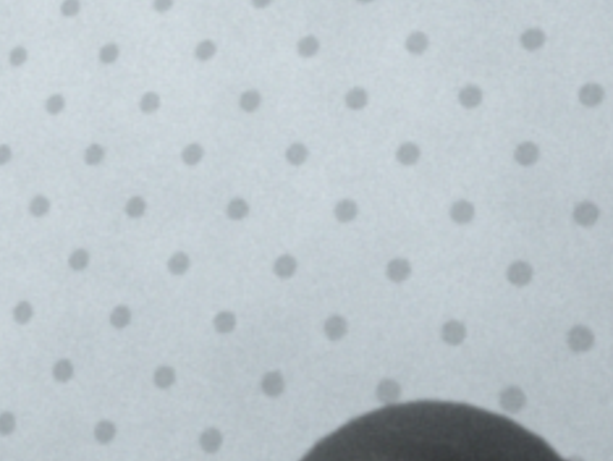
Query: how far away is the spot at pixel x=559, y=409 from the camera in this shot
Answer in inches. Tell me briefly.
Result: It's roughly 7 in from the lens.
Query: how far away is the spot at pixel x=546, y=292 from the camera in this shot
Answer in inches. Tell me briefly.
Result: It's roughly 7 in from the lens.
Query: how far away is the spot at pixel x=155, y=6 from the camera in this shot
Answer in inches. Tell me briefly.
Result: It's roughly 9 in from the lens.
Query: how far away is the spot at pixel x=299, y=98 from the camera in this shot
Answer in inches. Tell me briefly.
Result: It's roughly 8 in from the lens.
